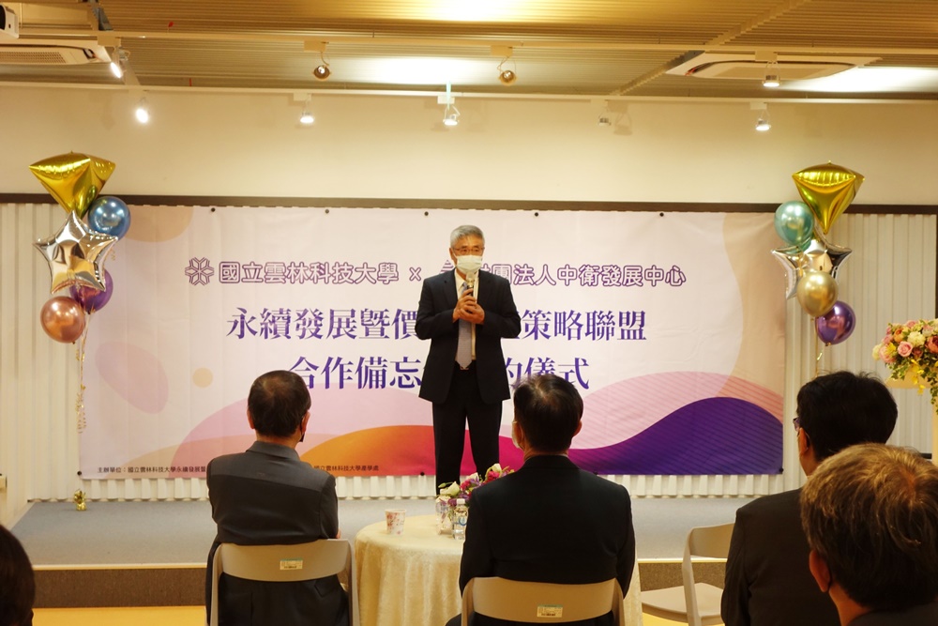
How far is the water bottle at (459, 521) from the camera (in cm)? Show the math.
Edges: (461, 498), (457, 539)
True span ~ 14.3 cm
Span in the image = sqrt((461 - 457)**2 + (539 - 498)**2) = 41 px
Focal length ~ 1950 px
Distance from the camera = focal length * true span / span in the image = 1950 * 14.3 / 41 = 680.1 cm
